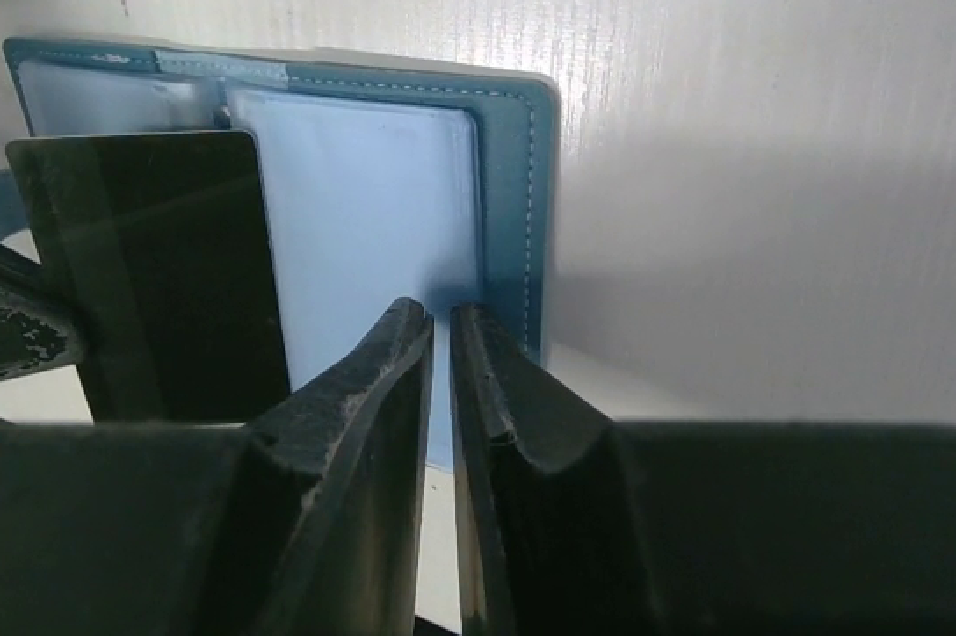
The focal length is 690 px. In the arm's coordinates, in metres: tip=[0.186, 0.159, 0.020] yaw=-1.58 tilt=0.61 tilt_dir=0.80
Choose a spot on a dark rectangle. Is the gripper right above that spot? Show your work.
Dark rectangle: pixel (148, 224)
Going straight down, the gripper lands at: (455, 302)
Offset right in the picture ≈ -0.069 m
Offset up in the picture ≈ 0.013 m
Picture right, in the arm's axes = (cos(yaw), sin(yaw)) = (cos(-1.58), sin(-1.58)) = (-0.009, -1.000)
Picture up, in the arm's axes = (-sin(yaw), cos(yaw)) = (1.000, -0.009)
Move = offset right × picture right + offset up × picture up = -0.069 × (-0.009, -1.000) + 0.013 × (1.000, -0.009) = (0.014, 0.069) m
Target = tip + move = (0.186, 0.159) + (0.014, 0.069) = (0.200, 0.228) m
Distance to move = √(0.014² + 0.069²) = 0.070 m
Lined up (within 0.02 m)? 0.070 ≥ 0.02, so no
